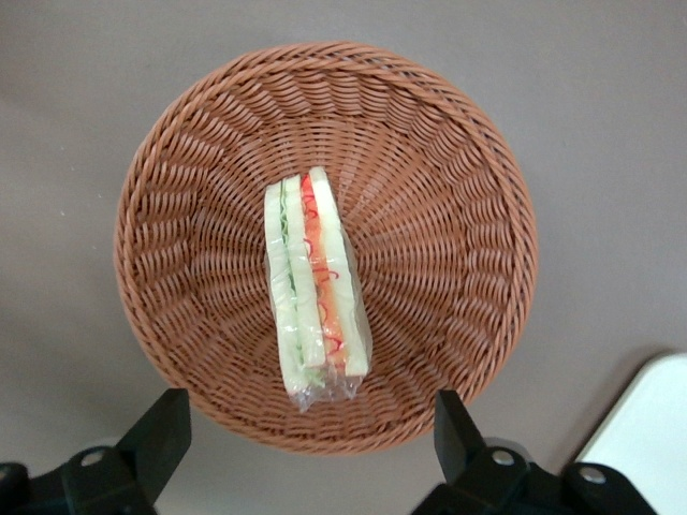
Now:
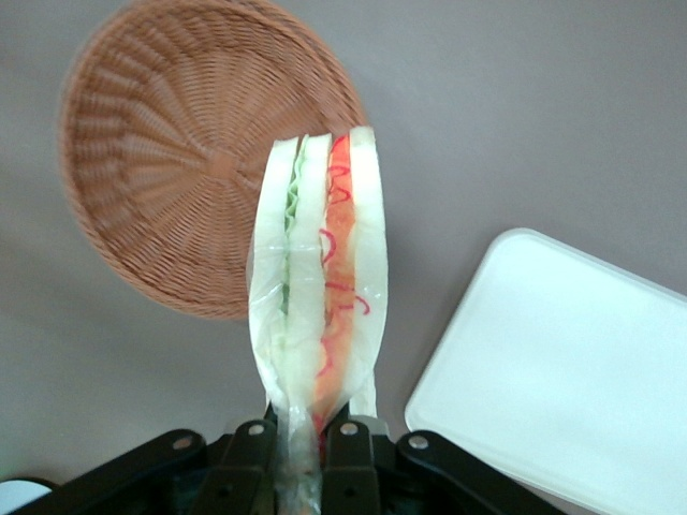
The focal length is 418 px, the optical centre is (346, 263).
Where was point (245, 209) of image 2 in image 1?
hidden
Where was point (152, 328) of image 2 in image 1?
[203, 442]
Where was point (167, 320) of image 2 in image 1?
[224, 433]
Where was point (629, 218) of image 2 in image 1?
out of view
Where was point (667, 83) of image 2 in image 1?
out of view
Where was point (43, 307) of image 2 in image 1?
[63, 410]
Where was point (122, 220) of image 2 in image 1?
[185, 319]
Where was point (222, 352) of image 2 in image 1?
[290, 473]
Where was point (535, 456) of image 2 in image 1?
out of view
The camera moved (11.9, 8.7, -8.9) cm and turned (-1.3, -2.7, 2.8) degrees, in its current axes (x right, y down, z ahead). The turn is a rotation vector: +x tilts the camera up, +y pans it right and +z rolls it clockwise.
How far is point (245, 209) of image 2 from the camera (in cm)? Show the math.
Same point in image 1: hidden, so can't triangulate
Depth by eye ≈ 42.9 cm
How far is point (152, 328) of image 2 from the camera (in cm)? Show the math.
Same point in image 1: (203, 442)
Lens distortion: small
Corrected for the turn = (203, 442) rotated by (1.3, 2.7, -2.8) degrees = (234, 435)
Disparity in y = 435 − 328 = 107 px
Pixels from centre = 435 − 263 = 172 px
Depth = (focal length × move down − pixels from centre × move ahead) / disparity = (418 × 8.7 − 172 × (-8.9)) / 107 = (3636.6 − (-1530.8)) / 107 = 5167.4 / 107 = 48.3 cm
